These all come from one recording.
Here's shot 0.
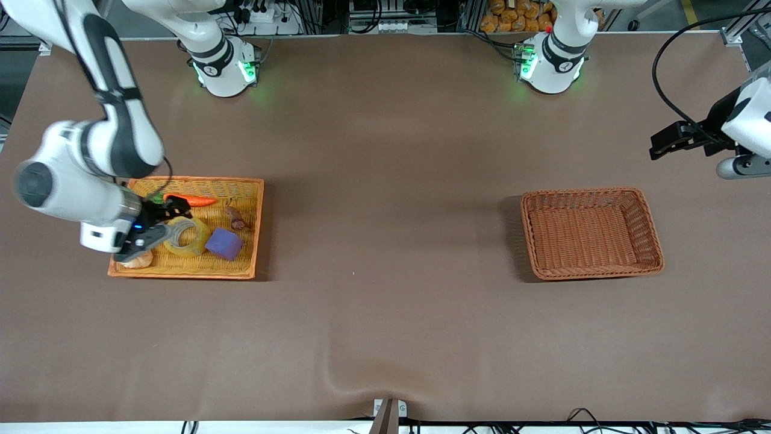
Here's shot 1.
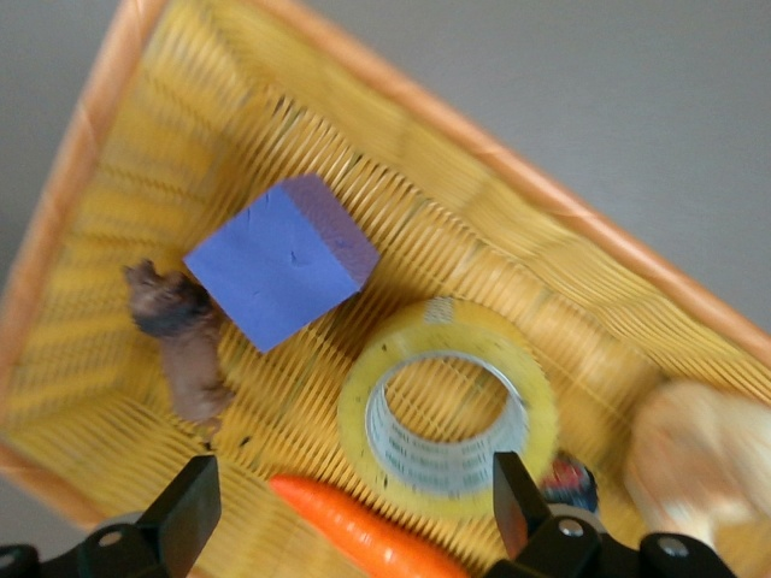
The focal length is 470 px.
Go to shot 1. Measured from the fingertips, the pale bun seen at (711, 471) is 16.4 centimetres away.
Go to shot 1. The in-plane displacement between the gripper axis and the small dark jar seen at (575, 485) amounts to 11.1 centimetres to the right and 5.4 centimetres down.
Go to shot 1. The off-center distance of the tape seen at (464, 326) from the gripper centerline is 4.7 centimetres to the right.
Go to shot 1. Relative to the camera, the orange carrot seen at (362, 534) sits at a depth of 28.6 centimetres.
